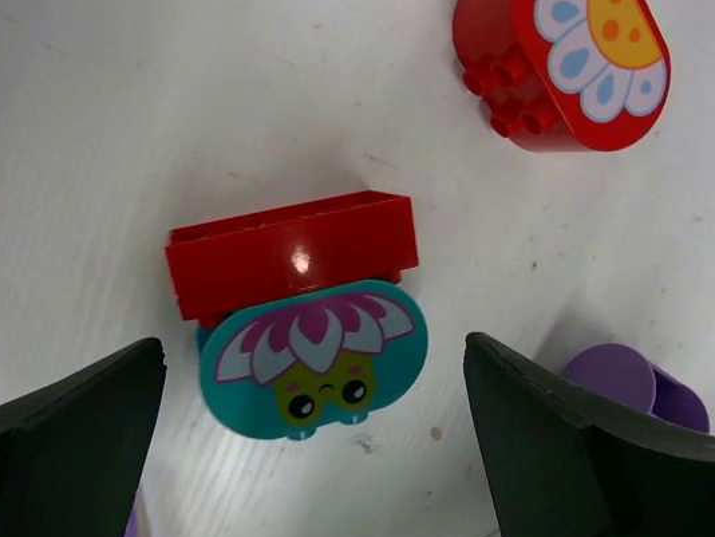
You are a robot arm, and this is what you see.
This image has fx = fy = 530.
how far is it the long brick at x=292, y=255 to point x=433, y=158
65 mm.
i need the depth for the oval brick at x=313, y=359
140 mm.
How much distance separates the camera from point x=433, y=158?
172 mm.
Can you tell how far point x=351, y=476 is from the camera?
187 mm.
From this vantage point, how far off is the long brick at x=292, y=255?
133 mm.
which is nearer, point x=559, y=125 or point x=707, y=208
Point x=559, y=125.
